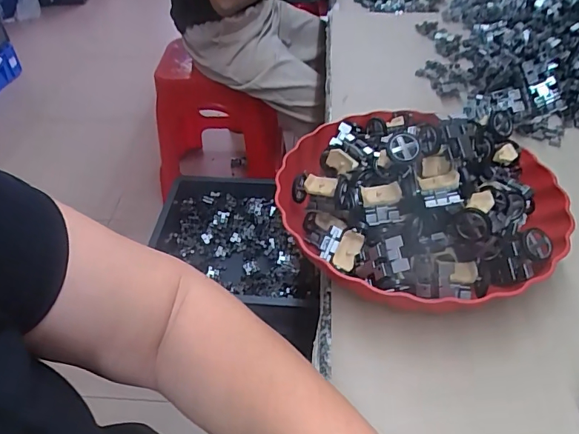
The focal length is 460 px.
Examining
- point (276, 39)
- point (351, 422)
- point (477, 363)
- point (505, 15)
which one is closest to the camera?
point (351, 422)

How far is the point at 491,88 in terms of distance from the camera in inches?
23.70

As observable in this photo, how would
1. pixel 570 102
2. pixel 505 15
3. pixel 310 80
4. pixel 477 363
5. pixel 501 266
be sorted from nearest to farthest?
1. pixel 477 363
2. pixel 501 266
3. pixel 570 102
4. pixel 505 15
5. pixel 310 80

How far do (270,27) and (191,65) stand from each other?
0.280 meters

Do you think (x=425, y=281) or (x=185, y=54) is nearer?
(x=425, y=281)

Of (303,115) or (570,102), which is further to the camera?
(303,115)

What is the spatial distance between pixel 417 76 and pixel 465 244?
368mm

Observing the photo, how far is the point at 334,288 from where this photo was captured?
39.9 centimetres

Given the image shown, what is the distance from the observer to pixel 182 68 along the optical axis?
5.015 feet

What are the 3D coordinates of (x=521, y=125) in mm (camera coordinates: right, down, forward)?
(272, -108, 556)

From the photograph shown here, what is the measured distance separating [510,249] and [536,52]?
0.354 m

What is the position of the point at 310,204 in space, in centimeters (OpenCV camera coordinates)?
(1.9, -1.1, 42.0)

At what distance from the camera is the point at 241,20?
1.388m

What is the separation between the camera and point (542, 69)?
0.599 meters

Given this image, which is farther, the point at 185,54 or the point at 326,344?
the point at 185,54

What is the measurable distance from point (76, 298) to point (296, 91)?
3.518 ft

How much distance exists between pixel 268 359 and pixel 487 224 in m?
0.199

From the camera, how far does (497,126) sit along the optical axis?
0.447 meters

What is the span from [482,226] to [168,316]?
0.241 metres

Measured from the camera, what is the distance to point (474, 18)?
776 millimetres

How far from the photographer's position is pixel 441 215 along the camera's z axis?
15.49 inches

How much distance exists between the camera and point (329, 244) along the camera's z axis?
397mm

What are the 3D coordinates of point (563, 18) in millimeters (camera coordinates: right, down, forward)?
(375, -274, 655)
